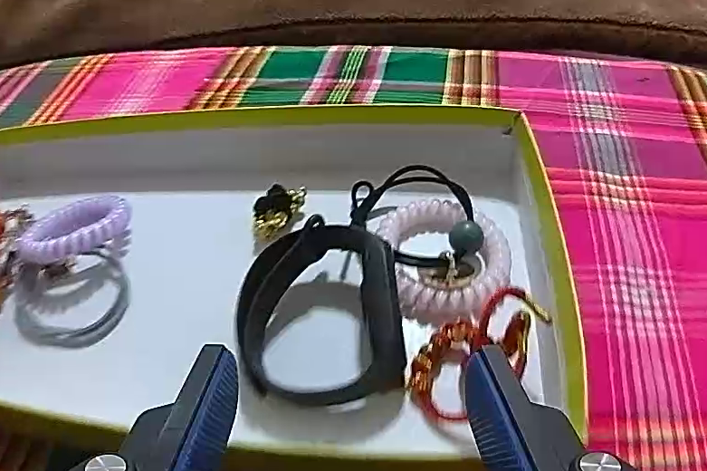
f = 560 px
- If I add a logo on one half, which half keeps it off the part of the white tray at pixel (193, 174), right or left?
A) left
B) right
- B
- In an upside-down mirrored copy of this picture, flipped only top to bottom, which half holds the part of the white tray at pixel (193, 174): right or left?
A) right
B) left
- B
